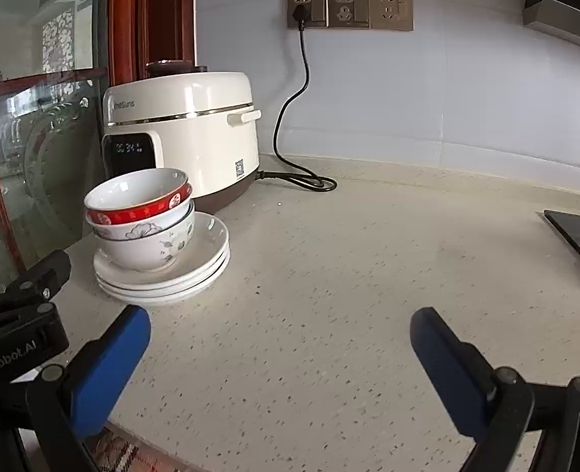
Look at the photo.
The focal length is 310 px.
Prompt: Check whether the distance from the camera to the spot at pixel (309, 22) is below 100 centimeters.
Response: Yes.

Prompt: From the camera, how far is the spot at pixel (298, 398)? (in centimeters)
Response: 19.4 centimeters.

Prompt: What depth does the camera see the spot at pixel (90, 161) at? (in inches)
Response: 23.1 inches.

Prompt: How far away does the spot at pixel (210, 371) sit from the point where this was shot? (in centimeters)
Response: 21.2 centimeters.

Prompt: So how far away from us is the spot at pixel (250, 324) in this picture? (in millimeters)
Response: 262 millimeters.

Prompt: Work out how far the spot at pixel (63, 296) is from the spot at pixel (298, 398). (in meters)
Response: 0.271 meters.

